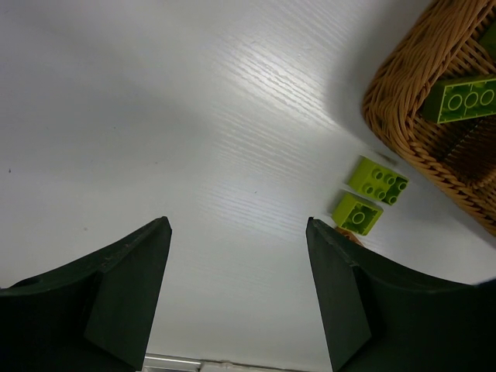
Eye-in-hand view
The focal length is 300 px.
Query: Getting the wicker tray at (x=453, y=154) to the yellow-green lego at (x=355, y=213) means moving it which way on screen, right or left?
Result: left
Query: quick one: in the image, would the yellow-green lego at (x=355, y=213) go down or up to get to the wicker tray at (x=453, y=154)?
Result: up
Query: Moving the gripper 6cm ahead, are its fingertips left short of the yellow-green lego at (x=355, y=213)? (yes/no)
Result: yes
